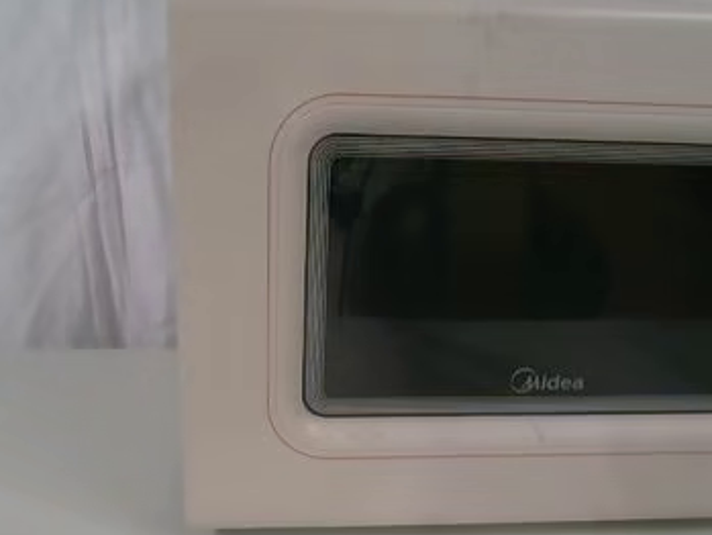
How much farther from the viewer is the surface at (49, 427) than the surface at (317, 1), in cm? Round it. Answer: approximately 18cm
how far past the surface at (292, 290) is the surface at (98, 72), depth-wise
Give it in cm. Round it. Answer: approximately 29cm
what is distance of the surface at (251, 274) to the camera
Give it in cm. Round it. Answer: approximately 33cm
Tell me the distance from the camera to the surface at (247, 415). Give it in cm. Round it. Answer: approximately 35cm
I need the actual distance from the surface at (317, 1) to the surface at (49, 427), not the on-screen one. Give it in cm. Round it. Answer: approximately 32cm
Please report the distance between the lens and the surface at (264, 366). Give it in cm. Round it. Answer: approximately 35cm
